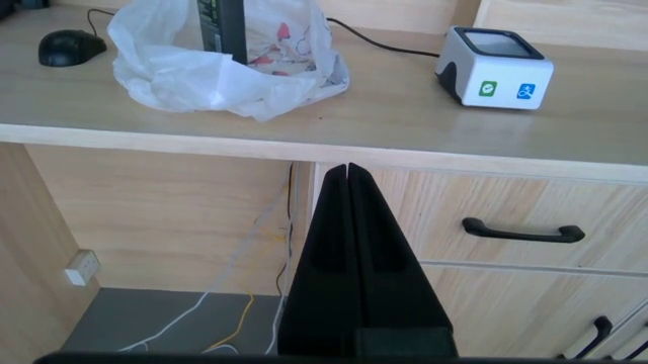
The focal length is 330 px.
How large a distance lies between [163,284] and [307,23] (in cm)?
109.2

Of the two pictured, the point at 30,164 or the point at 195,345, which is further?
the point at 195,345

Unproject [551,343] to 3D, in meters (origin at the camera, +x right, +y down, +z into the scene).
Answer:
(0.348, 0.233, 0.479)

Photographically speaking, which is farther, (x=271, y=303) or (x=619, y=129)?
(x=271, y=303)

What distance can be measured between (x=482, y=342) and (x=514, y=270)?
16.1cm

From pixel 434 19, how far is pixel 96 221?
1.096 m

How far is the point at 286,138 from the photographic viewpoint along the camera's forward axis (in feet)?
0.975

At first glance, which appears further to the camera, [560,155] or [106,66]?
[106,66]

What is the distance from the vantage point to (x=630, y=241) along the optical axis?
0.351 metres

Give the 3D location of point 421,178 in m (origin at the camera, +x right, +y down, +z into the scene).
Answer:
(0.098, -0.008, 0.309)

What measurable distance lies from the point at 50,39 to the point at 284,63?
295 mm

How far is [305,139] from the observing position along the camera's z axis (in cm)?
29.7

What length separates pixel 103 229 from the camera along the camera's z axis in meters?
1.050

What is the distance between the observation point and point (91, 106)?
0.330 metres

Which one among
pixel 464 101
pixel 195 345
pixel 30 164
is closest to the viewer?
pixel 464 101

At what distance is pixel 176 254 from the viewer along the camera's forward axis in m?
1.112

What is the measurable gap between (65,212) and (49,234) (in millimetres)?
73

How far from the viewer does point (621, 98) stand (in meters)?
0.396

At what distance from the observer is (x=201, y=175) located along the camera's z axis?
3.027 feet

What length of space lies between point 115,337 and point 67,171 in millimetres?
574

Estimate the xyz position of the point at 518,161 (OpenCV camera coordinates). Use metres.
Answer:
(0.181, -0.023, 0.292)

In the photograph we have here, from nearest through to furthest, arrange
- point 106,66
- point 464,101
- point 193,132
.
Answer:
point 193,132, point 464,101, point 106,66

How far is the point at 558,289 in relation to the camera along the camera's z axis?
1.325 ft
